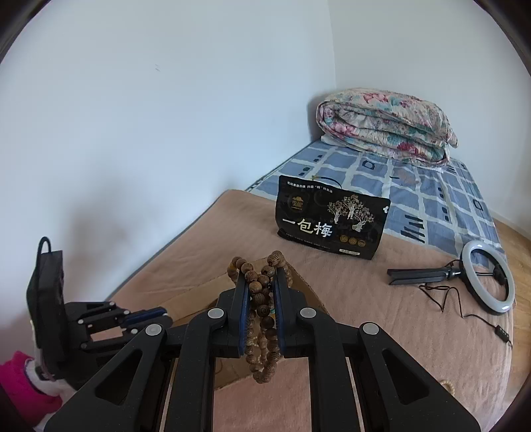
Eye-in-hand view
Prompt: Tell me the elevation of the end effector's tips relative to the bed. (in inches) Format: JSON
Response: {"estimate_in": 9.2}

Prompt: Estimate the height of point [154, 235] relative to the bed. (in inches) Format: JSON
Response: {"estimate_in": 1.6}

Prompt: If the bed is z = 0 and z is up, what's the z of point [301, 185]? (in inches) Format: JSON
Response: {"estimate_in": 5.5}

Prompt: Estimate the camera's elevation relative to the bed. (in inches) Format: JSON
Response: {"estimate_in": 13.5}

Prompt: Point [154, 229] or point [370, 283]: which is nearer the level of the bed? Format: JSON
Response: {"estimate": "point [370, 283]"}

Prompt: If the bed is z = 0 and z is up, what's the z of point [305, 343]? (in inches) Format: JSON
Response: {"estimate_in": 10.4}

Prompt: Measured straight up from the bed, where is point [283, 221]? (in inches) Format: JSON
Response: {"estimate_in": 2.2}

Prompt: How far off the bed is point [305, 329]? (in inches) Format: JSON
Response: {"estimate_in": 10.4}

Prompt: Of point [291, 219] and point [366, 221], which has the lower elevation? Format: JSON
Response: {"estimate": "point [291, 219]"}

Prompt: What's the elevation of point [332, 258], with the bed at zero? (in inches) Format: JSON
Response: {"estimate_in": 0.0}

